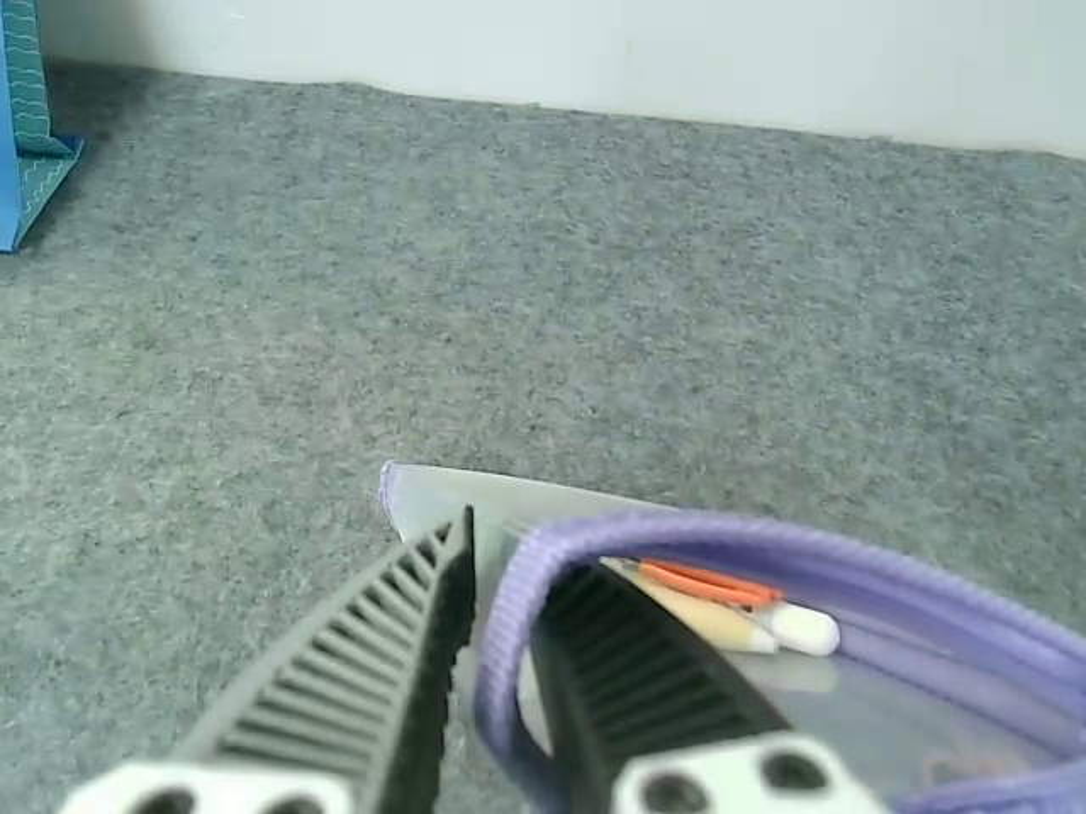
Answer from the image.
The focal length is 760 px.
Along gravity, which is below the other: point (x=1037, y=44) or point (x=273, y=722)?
Point (x=1037, y=44) is lower.
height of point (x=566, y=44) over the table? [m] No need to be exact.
It's 0.04m up.
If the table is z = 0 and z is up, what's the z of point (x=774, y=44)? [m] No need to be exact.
It's 0.05m up.
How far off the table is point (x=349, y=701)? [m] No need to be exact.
Its height is 0.20m.
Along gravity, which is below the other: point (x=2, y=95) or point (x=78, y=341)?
Point (x=78, y=341) is lower.
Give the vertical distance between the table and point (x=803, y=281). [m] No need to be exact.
Its height is 0.00m.
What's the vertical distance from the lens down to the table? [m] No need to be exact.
The camera is at 0.29m.
